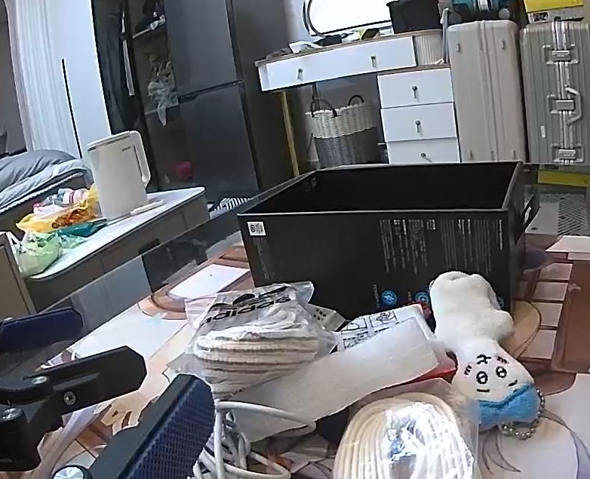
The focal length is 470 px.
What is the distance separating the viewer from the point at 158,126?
2922 mm

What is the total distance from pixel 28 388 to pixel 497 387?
0.618ft

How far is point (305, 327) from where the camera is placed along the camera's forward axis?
7.35 inches

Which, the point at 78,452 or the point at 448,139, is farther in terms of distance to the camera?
the point at 448,139

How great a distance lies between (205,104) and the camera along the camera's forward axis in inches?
100.02

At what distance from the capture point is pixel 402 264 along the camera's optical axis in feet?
0.86

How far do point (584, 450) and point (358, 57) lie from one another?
2.10m

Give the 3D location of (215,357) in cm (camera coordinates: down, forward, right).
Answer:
(4.6, 18.1, -3.3)

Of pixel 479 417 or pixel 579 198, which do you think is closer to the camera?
pixel 479 417

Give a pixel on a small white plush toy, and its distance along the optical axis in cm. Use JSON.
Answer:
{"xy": [481, 341], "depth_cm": 19.3}

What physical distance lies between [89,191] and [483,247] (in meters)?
1.36

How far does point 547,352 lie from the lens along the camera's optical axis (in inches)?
8.53

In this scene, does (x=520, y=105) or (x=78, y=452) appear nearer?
(x=78, y=452)

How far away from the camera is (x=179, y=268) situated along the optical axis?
46.4 centimetres

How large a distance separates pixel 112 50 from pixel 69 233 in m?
2.22

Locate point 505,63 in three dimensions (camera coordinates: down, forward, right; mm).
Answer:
(-750, 1690, 846)

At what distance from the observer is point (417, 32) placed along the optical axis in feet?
6.13

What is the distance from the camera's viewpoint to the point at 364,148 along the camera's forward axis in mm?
2272

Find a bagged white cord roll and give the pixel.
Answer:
[410, 477]
